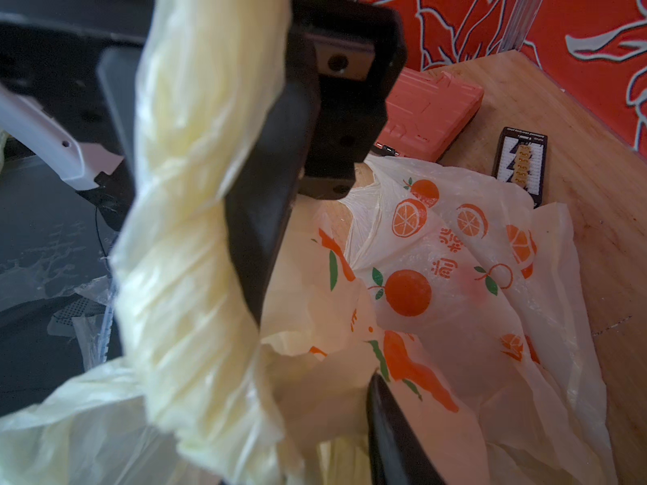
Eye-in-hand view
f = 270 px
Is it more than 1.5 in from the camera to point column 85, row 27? Yes
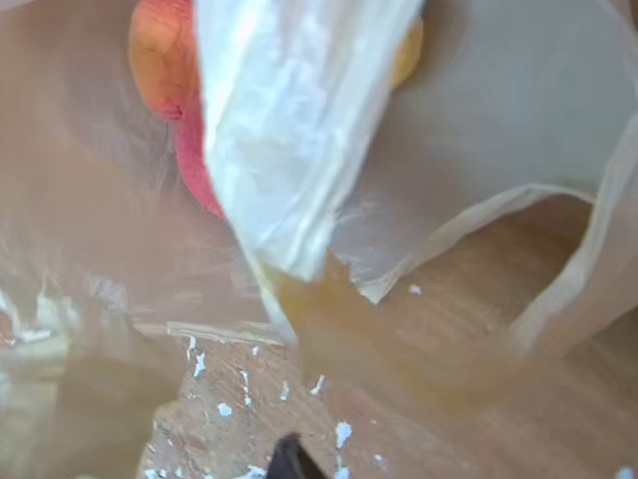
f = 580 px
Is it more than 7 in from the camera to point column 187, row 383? Yes
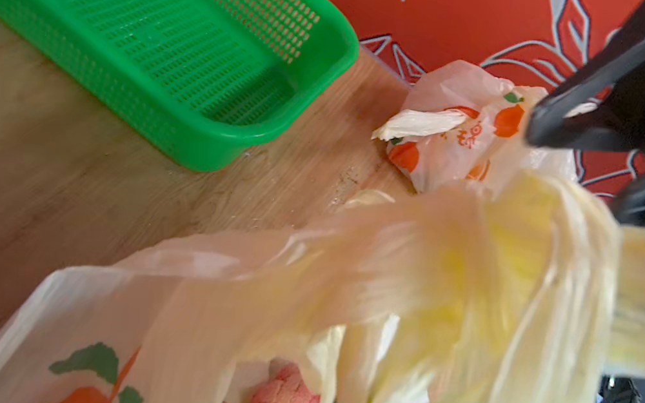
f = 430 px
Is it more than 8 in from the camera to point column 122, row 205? Yes
